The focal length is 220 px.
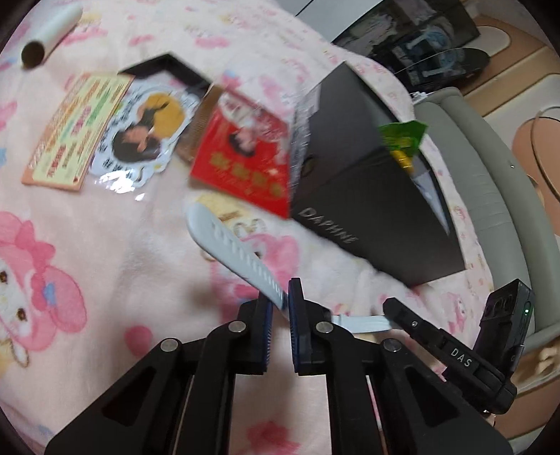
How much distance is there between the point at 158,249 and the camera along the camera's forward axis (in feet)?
0.371

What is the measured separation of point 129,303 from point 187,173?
0.094 meters

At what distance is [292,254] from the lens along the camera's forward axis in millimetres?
174

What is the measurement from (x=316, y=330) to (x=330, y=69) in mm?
792

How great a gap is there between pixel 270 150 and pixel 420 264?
24.1cm

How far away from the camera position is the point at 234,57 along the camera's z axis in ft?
0.794

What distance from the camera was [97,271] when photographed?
8.5 cm

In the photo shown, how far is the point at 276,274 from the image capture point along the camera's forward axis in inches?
6.24

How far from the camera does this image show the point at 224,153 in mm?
165

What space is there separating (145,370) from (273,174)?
0.175 meters

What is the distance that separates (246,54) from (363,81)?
0.620ft

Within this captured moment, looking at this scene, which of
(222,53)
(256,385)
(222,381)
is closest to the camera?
(222,381)

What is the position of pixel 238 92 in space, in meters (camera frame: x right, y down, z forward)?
(-0.046, -0.150, 0.209)

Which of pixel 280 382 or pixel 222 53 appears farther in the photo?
pixel 222 53

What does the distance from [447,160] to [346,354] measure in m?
1.176

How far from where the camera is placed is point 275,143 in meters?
0.213

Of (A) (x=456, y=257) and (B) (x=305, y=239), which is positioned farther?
(A) (x=456, y=257)

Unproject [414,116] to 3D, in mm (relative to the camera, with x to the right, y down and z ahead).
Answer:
(796, -659, 1001)

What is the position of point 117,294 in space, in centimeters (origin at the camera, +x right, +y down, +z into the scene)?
(-8.6, 3.5, 8.9)

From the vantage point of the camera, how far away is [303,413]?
0.397ft

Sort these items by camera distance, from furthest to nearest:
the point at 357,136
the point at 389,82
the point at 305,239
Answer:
the point at 389,82 → the point at 305,239 → the point at 357,136

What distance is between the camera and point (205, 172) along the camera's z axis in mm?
147
